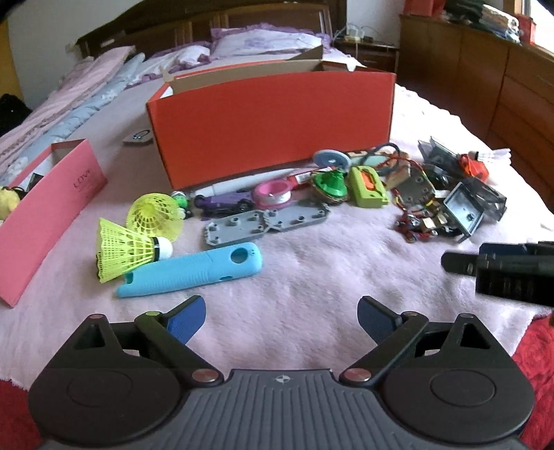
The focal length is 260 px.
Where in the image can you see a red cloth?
(533,350)

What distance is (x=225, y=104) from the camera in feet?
0.859

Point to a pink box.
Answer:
(45, 215)

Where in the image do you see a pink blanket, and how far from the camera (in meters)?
(312, 270), 0.239 meters

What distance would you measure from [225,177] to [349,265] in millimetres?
197

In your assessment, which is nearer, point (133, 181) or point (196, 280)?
point (196, 280)

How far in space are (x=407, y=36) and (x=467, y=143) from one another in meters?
1.802

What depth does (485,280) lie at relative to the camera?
125 mm

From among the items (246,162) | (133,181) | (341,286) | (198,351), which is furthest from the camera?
(133,181)

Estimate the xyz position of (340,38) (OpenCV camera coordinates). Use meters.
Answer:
(0.406, -1.409, 1.400)

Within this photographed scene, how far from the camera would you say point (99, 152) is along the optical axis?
0.491m

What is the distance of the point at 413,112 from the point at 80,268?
73.6 cm

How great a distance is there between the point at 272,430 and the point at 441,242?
282 millimetres

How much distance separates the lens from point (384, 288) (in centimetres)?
22.1

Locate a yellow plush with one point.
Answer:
(9, 201)

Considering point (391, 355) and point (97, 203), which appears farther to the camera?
point (97, 203)

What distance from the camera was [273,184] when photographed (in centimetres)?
31.4

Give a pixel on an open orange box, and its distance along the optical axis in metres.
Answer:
(274, 121), 0.295 metres

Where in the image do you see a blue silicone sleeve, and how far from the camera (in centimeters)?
[190,270], 23.1 centimeters

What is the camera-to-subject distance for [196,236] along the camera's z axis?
0.907 ft

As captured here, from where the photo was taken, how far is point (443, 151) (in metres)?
0.325

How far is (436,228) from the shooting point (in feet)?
0.838

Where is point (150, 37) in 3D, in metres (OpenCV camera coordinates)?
(-0.953, -1.447, 1.260)
